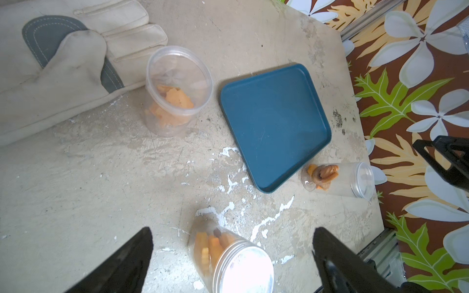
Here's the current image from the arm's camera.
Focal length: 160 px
Operator: Would a gripper starting at the right edge of the image have less or more risk of hitting the jar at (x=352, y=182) than one at the left edge?
Robot: more
Operator: To move the jar closer to the middle of the picture, which way would it have to go, right or left?
Robot: left
